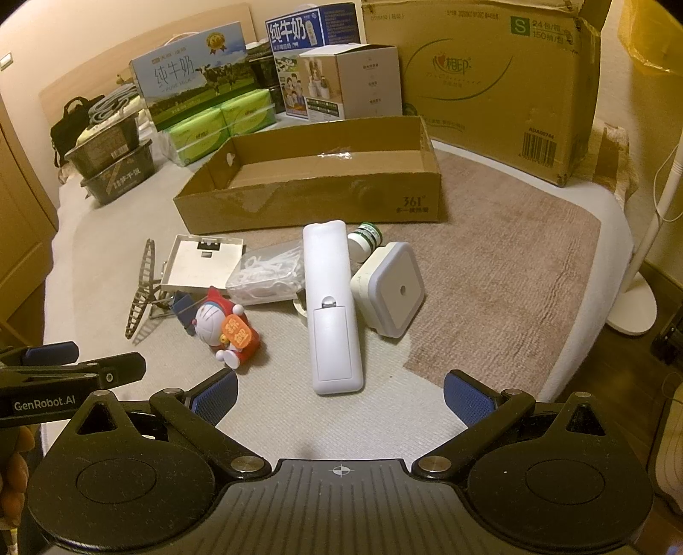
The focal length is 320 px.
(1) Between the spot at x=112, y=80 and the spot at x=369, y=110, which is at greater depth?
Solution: spot at x=112, y=80
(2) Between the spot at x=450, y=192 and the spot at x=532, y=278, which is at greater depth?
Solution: spot at x=450, y=192
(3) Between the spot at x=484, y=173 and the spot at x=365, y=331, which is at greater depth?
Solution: spot at x=484, y=173
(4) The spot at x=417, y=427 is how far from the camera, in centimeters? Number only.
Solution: 21
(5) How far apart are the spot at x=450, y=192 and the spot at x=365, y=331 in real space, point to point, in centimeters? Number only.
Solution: 24
